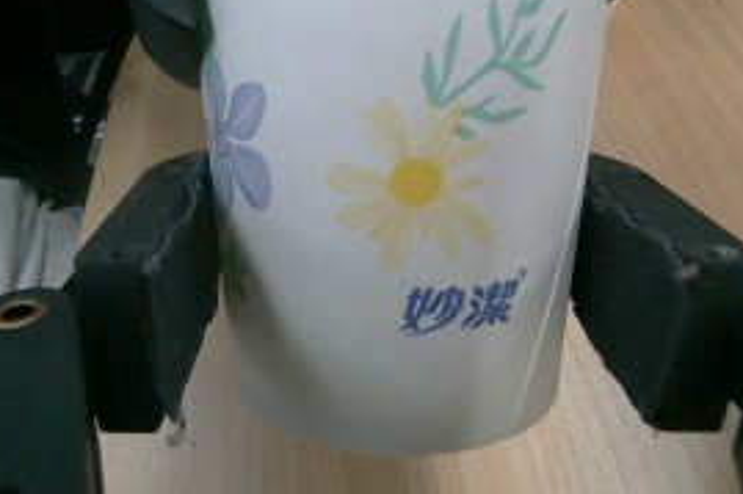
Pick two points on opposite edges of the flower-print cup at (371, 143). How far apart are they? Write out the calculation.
Real size ≈ 5.1 cm
Edges: (211, 143), (586, 143)
Apparent size = 586 - 211 = 375 px
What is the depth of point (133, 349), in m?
0.069
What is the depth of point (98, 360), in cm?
6.9
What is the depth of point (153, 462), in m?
0.210
